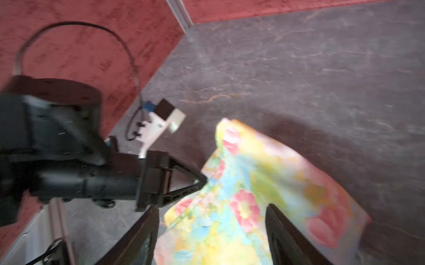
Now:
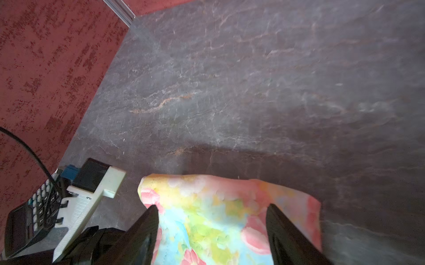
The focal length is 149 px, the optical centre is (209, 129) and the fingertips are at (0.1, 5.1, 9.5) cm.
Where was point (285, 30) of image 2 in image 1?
[339, 53]
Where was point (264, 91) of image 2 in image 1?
[313, 102]
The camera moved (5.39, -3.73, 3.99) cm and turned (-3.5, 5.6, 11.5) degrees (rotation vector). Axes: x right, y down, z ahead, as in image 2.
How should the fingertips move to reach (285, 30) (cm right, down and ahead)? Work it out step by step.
Same point in image 1: (339, 53)
Lens distortion: small, but non-square pixels can throw off triangulation
Depth ≈ 23.5 cm
Right of the camera ≈ 11.9 cm
Down from the camera ≈ -14.7 cm
From the fingertips = (right, down, depth) − fingertips = (11.9, -14.7, 23.5) − (0.1, 5.1, 9.5) = (11.8, -19.8, 14.0) cm
Between the fingers? no
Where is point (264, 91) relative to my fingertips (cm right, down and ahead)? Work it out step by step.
Same point in image 1: (313, 102)
Lens distortion: small
Without the rotation = (313, 102) rotated by (3.5, -5.6, -11.5) degrees = (286, 76)
Parallax in x = 286 − 264 = 22 px
Pixels from centre = 286 − 209 = 77 px
Depth = (focal length × move right − pixels from centre × move ahead) / parallax = (149 × 5.39 − 77 × 3.99) / 22 = (803.11 − 307.23) / 22 = 495.88 / 22 = 22.5 cm
Right of the camera ≈ 8.2 cm
Down from the camera ≈ -5.3 cm
From the fingertips = (right, down, depth) − fingertips = (8.2, -5.3, 22.5) − (0.1, 5.1, 9.5) = (8.1, -10.4, 13.0) cm
Between the fingers? no
